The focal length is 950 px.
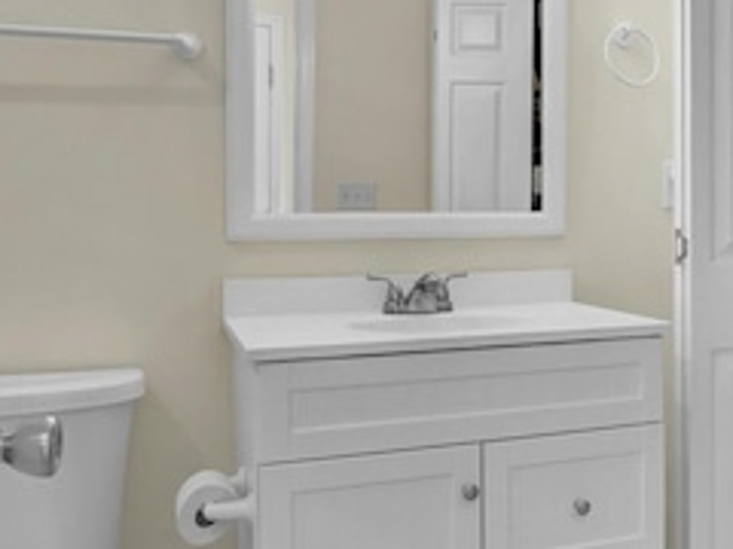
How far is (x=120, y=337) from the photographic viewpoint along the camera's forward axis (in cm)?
213

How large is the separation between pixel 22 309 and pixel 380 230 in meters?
0.75

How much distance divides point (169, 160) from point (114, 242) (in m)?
0.21

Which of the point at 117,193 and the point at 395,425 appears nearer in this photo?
the point at 395,425

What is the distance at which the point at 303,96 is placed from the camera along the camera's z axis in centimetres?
218

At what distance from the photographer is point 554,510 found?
1817mm

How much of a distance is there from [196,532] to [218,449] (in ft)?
1.08

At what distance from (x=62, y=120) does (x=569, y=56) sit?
1.17 metres

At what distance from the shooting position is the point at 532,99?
7.53 ft

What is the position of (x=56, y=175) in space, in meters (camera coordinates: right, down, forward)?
(-0.62, -0.21, 2.07)

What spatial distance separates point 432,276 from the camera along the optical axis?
214cm

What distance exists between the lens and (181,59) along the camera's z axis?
2.10 metres

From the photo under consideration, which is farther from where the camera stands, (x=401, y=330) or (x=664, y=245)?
(x=664, y=245)

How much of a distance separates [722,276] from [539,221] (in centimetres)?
49

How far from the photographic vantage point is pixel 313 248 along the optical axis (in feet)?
7.27

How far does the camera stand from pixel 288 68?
2162mm

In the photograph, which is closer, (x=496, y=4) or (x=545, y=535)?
(x=545, y=535)

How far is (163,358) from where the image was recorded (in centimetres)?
216

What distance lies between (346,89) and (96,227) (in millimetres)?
611

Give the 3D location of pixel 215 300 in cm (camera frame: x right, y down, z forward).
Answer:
(-32, 5, 217)

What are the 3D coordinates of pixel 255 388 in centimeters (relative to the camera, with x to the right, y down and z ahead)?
(-18, 19, 170)
